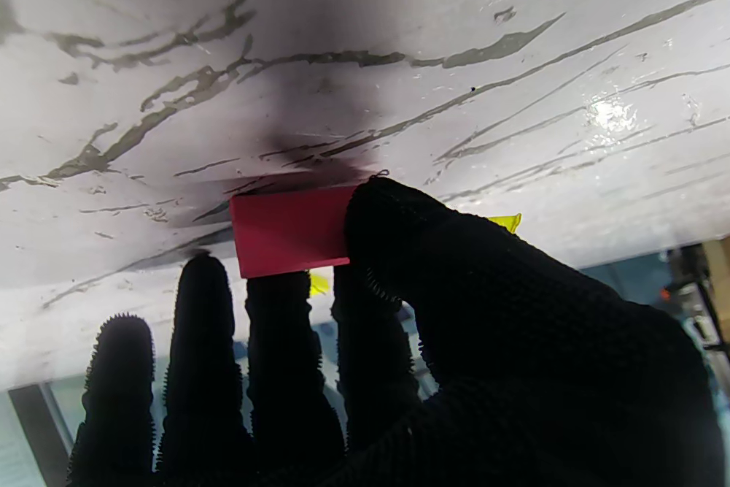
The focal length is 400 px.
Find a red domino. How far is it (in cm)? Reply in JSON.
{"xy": [289, 230], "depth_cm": 10.2}
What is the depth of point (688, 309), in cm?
90.1
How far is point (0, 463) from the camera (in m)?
0.49
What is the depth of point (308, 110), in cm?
7.4
